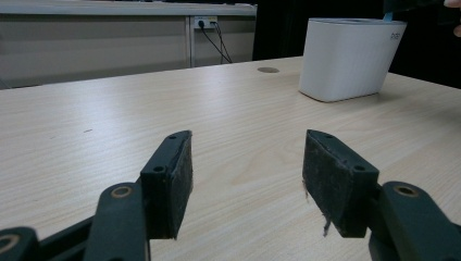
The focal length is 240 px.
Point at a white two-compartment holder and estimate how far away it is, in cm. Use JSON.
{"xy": [348, 58], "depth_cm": 32.5}
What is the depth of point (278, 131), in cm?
27.5
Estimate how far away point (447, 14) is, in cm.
29.5
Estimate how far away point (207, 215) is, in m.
0.163
